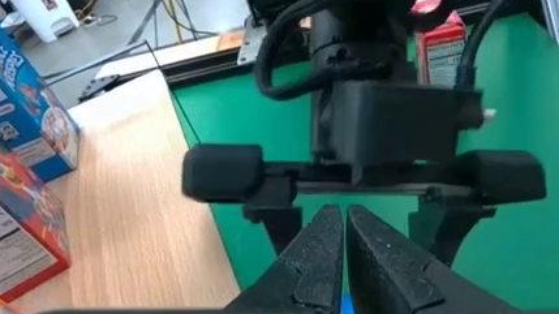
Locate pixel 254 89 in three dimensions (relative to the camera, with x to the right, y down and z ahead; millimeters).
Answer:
(-36, -103, 645)

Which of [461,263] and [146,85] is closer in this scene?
[461,263]

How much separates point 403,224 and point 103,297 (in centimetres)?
26.1

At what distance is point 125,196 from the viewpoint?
0.302m

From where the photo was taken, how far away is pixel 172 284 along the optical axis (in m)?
0.234

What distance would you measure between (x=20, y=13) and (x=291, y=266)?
4214mm

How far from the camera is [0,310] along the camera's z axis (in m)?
0.180

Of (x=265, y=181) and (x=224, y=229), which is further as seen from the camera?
(x=224, y=229)

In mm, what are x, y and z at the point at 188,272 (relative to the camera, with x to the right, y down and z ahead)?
(-50, 64, 236)

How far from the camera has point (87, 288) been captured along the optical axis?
24.9 cm

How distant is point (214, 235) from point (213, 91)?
45.1cm

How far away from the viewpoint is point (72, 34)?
370.5 cm

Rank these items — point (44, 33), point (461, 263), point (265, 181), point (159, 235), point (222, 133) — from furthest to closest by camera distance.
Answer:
point (44, 33)
point (222, 133)
point (461, 263)
point (159, 235)
point (265, 181)

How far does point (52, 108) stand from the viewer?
35.4cm

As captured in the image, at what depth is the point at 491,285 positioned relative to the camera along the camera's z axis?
0.325 meters

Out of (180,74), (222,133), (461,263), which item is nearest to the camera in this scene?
(461,263)

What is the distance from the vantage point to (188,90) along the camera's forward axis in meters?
0.698

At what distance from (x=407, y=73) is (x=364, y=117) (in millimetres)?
60

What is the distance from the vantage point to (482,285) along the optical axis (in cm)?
32.8

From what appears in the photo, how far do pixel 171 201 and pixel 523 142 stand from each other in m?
0.354

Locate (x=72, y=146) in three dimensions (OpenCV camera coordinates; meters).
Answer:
(-0.170, -0.009, 0.357)

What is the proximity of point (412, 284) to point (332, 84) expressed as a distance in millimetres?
149

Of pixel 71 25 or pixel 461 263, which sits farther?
pixel 71 25
